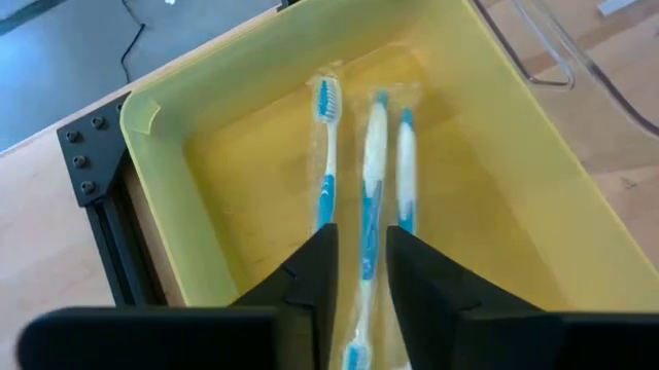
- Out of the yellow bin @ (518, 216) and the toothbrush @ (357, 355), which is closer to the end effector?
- The toothbrush.
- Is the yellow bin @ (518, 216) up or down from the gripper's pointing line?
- Down.
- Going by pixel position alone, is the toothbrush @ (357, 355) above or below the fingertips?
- Below.
